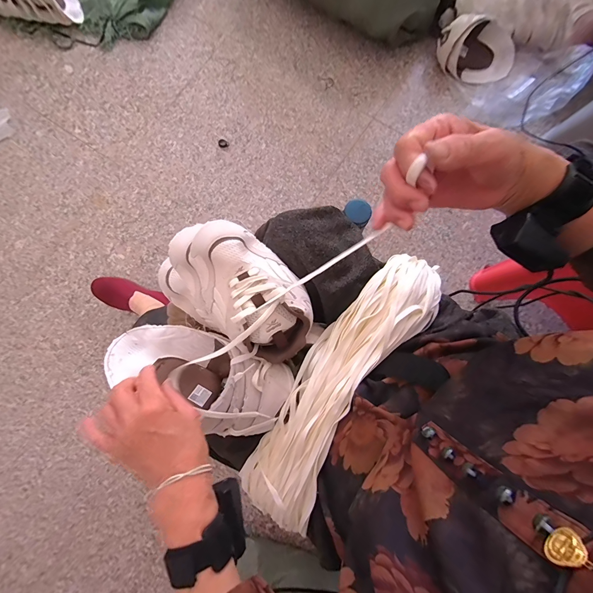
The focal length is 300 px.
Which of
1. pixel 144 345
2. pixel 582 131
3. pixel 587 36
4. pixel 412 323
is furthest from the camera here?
pixel 587 36

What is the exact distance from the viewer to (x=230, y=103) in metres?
0.996

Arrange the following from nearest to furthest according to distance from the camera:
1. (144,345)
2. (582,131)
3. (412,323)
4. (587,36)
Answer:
(412,323) < (144,345) < (582,131) < (587,36)

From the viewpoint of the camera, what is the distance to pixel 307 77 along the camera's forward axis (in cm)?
102.0

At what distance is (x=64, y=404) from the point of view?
2.719 feet

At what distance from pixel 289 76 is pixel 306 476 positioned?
116.6cm

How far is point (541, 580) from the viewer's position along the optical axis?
0.493 ft

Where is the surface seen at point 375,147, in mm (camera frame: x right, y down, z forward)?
(254, -479, 967)

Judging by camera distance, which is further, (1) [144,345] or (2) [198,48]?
(2) [198,48]

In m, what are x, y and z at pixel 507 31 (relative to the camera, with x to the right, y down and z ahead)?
(0.673, -0.845, 0.957)

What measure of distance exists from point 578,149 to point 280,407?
1.156m

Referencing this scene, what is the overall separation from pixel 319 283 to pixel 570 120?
1.028 metres

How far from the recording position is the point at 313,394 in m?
0.424

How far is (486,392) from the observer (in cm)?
25.1

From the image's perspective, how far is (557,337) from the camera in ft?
0.804

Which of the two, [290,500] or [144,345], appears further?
[144,345]

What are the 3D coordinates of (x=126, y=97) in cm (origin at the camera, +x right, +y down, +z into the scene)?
(-56.6, -66.2, 99.9)

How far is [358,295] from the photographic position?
433 mm

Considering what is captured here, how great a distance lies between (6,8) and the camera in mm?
1004

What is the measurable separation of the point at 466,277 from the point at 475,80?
676mm

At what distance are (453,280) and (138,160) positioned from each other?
1.050 metres

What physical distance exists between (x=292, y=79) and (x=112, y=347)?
40.44 inches

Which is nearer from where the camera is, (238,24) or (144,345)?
(144,345)
